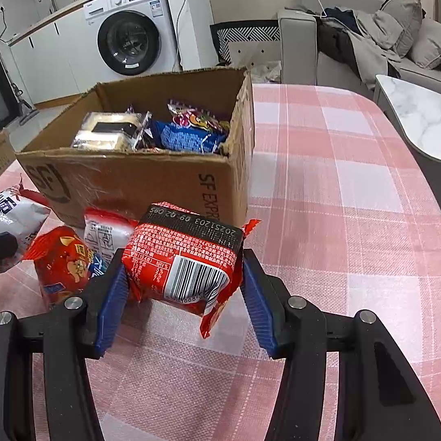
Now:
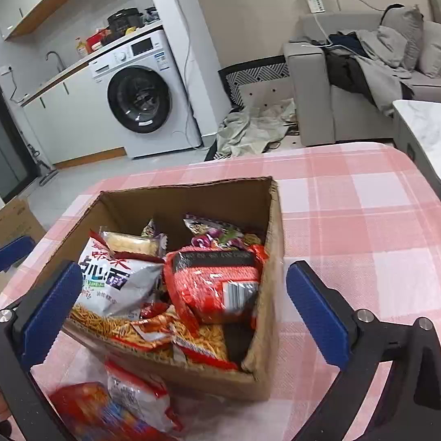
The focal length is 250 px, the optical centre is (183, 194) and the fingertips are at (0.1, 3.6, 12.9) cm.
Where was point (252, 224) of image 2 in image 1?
[226, 112]
